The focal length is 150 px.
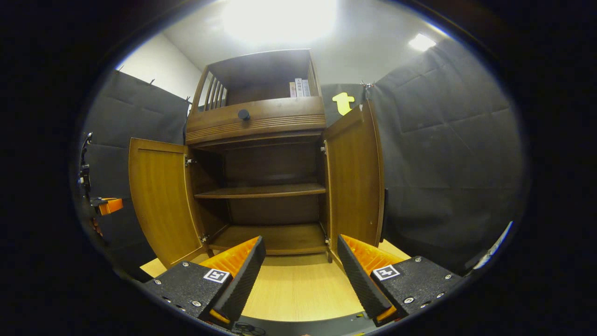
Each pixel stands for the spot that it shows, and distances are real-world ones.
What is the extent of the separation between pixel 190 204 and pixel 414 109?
1.295 meters

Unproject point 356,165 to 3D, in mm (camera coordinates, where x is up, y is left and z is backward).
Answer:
(14, -125, -312)

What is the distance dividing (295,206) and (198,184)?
1.779 ft

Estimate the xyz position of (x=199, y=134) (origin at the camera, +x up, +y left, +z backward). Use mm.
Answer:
(164, 390, -477)

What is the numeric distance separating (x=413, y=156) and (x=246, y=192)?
0.914 metres

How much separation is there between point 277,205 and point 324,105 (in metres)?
1.050

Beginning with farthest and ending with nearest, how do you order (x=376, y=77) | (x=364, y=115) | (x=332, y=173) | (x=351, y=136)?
(x=376, y=77)
(x=332, y=173)
(x=351, y=136)
(x=364, y=115)

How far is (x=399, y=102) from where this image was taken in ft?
2.494

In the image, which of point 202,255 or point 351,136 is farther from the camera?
point 202,255

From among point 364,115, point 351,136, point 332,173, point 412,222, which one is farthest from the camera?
point 412,222

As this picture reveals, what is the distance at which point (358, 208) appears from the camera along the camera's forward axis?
31.0cm

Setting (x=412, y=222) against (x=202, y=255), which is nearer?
(x=202, y=255)

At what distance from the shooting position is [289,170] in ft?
2.693

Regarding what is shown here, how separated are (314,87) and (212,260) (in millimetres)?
725

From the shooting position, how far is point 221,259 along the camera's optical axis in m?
0.089

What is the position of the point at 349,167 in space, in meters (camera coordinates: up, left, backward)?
(0.010, -0.120, -0.344)

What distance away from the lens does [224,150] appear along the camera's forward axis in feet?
2.511

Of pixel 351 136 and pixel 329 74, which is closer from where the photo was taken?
pixel 351 136

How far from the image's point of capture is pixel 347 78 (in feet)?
4.109

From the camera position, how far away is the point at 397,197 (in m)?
0.811

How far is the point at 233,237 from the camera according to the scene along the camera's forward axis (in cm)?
63.5

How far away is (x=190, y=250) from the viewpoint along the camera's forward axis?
398 millimetres

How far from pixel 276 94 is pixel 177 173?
0.751m
